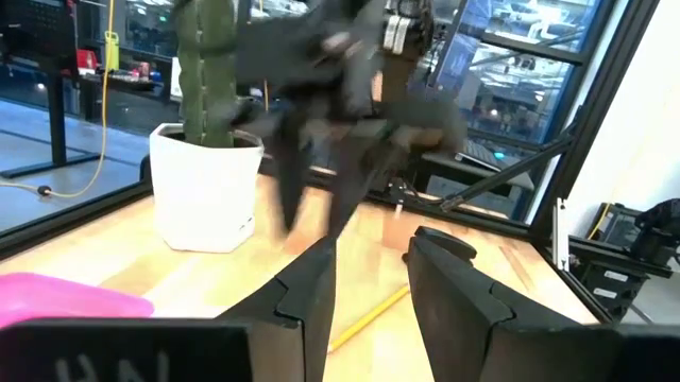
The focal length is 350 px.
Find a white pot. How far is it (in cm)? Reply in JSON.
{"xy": [204, 178], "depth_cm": 39.1}
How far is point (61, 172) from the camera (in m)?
2.666
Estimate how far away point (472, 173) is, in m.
1.105
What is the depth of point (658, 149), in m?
2.824
